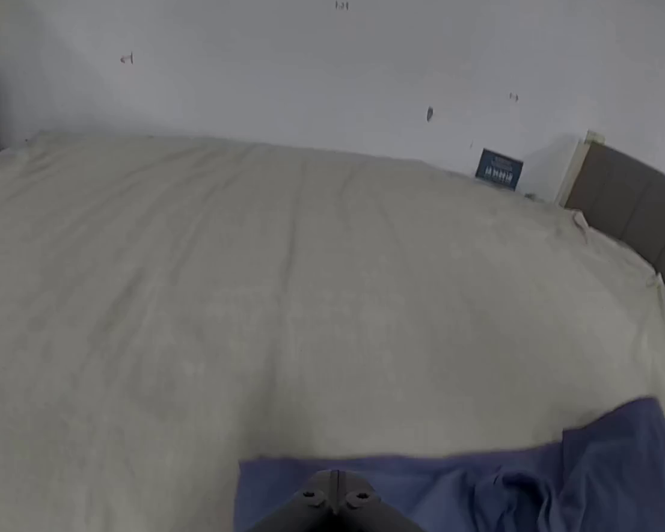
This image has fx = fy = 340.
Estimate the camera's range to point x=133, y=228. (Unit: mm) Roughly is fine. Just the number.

393

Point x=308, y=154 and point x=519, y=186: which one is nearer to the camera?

point x=308, y=154

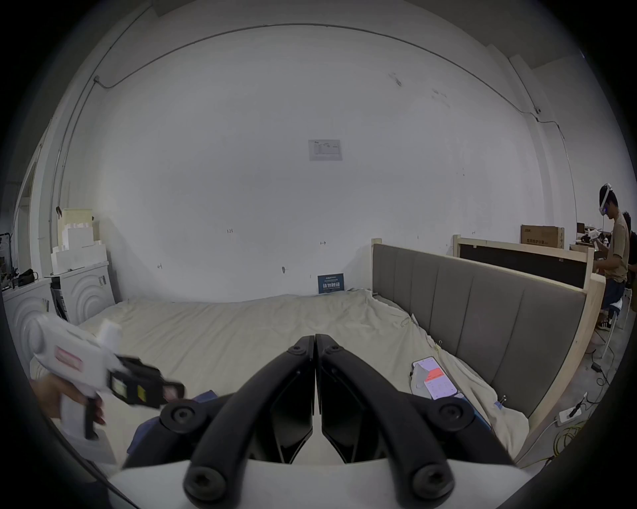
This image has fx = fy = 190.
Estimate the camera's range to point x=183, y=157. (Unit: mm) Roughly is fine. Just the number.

1033

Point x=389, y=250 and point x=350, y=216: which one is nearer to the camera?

point x=389, y=250

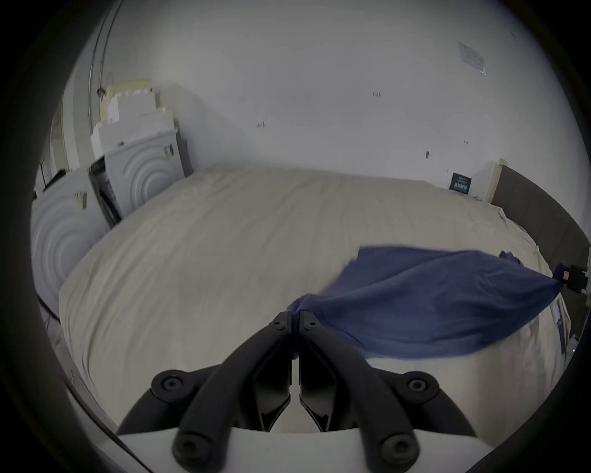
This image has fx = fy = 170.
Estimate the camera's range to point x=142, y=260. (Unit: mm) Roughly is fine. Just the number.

339

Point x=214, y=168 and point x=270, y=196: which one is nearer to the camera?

point x=270, y=196

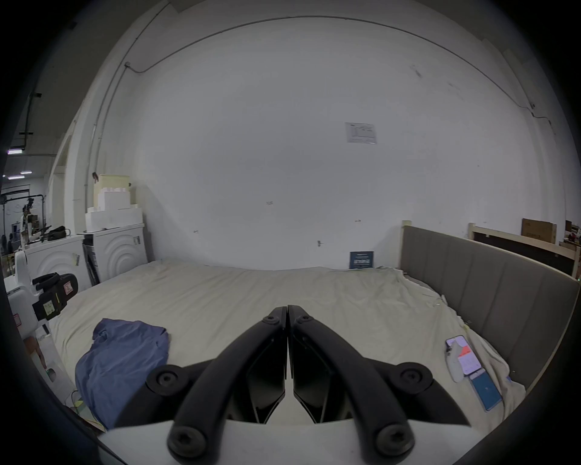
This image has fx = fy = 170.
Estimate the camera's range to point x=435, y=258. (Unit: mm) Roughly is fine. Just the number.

632

